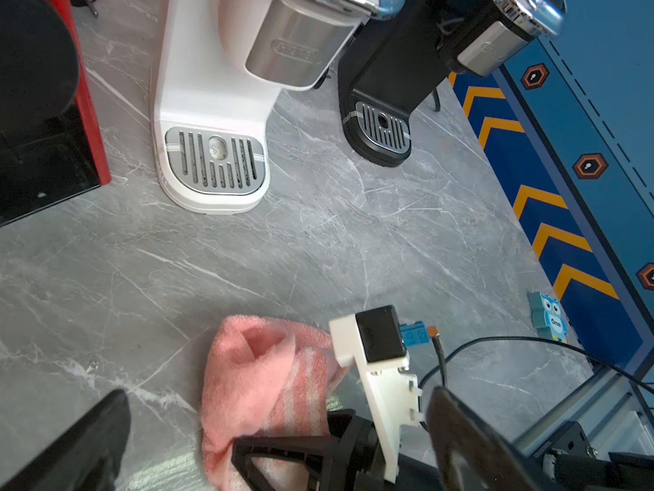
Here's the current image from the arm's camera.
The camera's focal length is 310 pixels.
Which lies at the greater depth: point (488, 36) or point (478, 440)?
point (488, 36)
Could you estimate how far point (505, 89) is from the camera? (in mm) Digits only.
719
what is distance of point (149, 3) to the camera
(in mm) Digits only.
343
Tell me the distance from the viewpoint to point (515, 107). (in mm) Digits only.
710
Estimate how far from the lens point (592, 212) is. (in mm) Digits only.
640
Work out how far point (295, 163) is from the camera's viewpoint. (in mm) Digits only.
384
